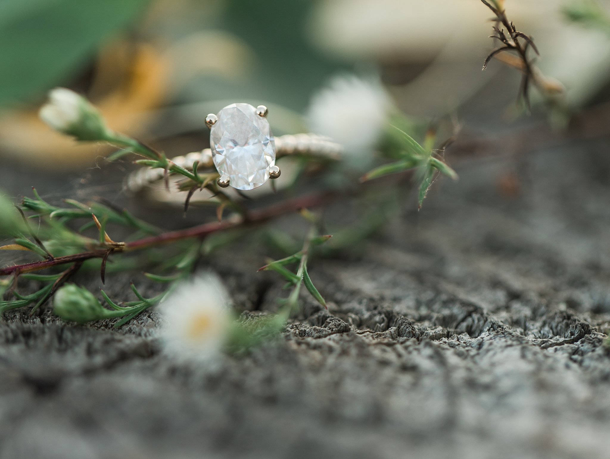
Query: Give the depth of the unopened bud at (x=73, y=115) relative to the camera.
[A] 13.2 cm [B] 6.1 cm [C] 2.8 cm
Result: [B]
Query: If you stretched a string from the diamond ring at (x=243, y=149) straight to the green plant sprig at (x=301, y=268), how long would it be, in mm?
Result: 13 mm
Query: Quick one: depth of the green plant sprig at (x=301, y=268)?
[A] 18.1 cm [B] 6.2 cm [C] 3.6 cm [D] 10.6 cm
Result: [B]
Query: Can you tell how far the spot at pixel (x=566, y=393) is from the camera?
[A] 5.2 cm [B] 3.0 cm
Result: [A]
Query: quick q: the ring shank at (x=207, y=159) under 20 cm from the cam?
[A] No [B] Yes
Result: [B]
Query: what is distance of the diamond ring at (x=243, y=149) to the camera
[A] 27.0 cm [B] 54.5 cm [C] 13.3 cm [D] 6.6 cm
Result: [D]
